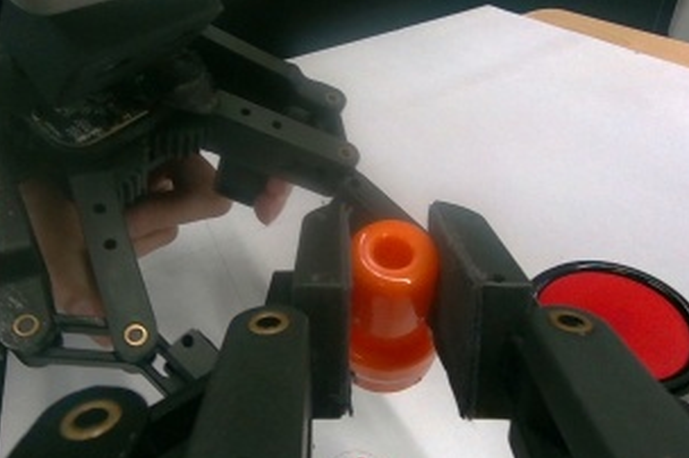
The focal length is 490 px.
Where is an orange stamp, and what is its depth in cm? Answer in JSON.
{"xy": [388, 309], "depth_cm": 9.3}
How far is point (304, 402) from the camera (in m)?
0.055
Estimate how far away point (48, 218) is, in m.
0.127
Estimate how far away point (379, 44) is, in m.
0.498
